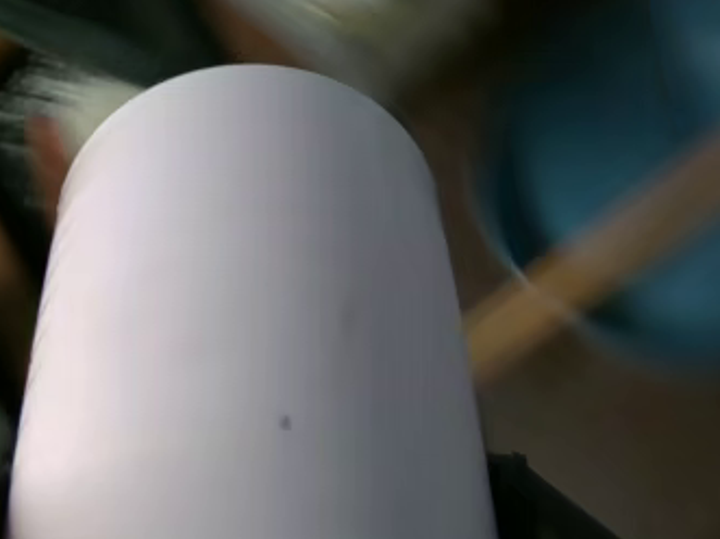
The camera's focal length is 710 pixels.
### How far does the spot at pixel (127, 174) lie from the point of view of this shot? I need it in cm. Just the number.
9.5

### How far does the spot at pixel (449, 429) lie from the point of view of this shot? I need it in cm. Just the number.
8.7

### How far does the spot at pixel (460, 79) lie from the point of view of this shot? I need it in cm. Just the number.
46.1

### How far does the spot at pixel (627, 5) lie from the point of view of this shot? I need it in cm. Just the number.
43.2

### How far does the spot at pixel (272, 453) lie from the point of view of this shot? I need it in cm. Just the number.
7.2

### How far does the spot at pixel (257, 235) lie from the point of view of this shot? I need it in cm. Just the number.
8.7

